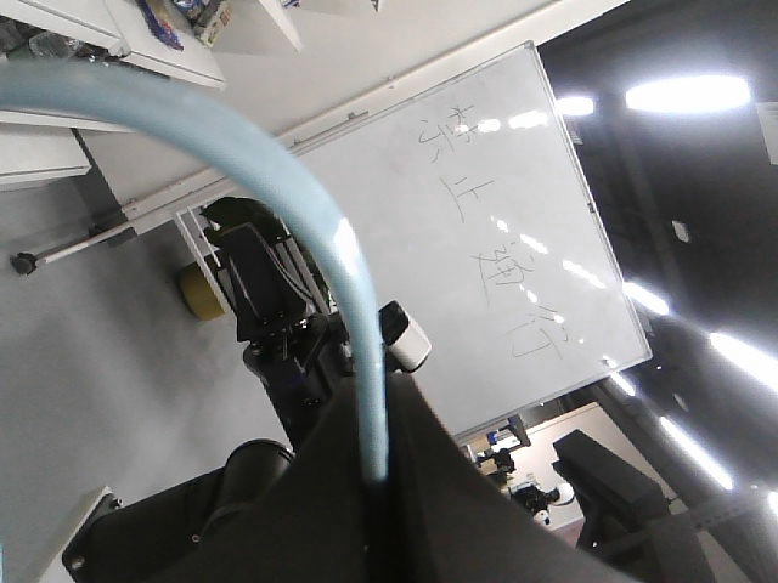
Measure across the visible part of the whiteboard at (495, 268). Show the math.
Actual span ≈ 112.2 cm
Edges: (415, 97), (555, 395)
Span in the image = √((555 − 415)² + (395 − 97)²) = 329 px
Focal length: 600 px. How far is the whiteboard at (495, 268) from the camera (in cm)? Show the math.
Distance from the camera = focal length × actual span / span in the image = 600 × 112.2 / 329 = 204.6 cm
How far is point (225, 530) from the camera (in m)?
0.067
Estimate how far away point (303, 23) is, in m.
2.134
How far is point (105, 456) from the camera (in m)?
1.712
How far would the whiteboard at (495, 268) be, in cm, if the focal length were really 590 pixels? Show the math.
Distance from the camera = focal length × actual span / span in the image = 590 × 112.2 / 329 = 201.2 cm
